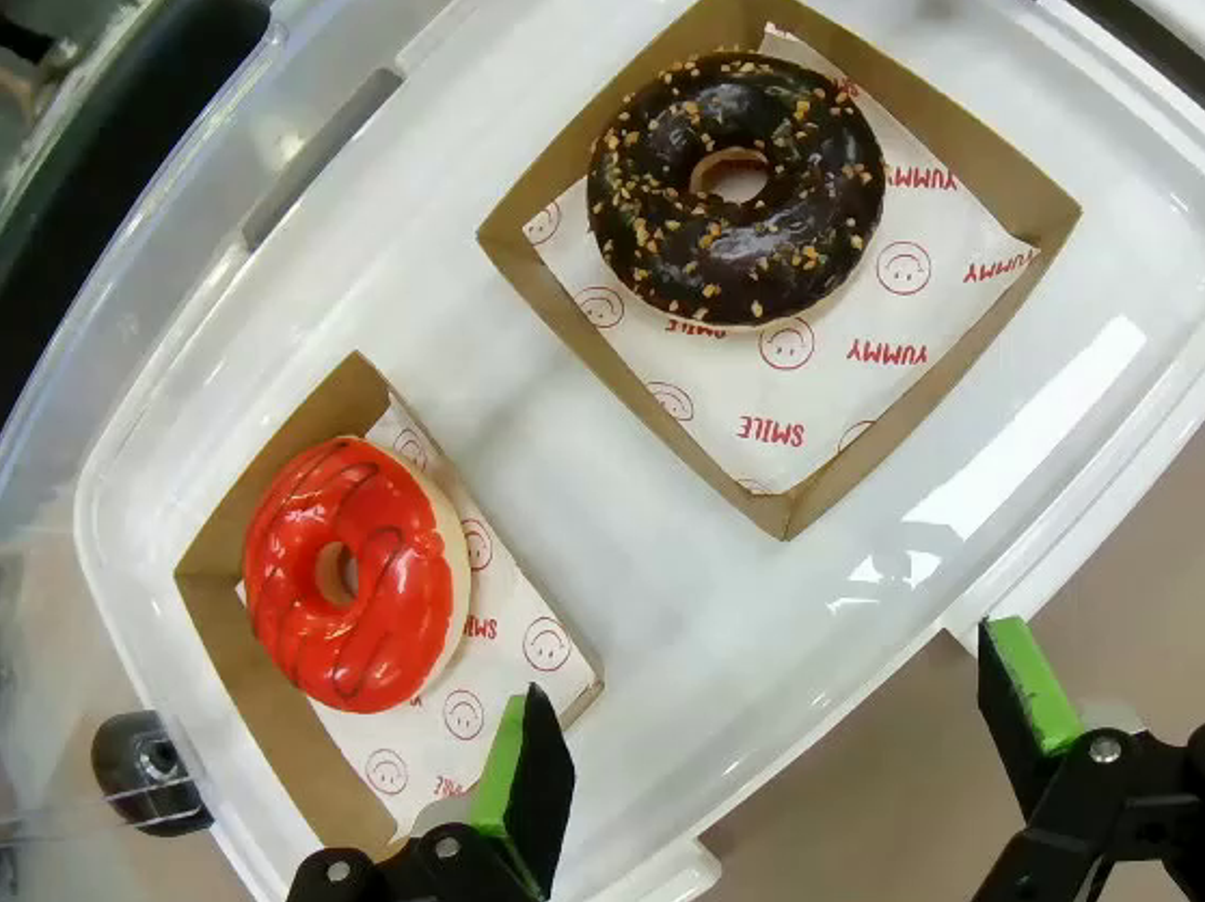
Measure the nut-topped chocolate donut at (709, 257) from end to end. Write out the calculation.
Real size ≈ 9.2 cm
Opposite edges: (588, 188), (882, 188)
Size in pixels = 882 - 588 = 294 px
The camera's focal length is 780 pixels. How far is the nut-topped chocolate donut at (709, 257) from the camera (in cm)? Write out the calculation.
Depth = focal length * real size / size in pixels = 780 * 9.2 / 294 = 24.4 cm
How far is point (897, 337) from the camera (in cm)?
24.2
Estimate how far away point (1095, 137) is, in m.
0.237
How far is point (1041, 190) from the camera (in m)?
0.227
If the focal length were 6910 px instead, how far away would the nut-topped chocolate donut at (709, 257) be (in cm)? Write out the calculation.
Depth = focal length * real size / size in pixels = 6910 * 9.2 / 294 = 216.2 cm
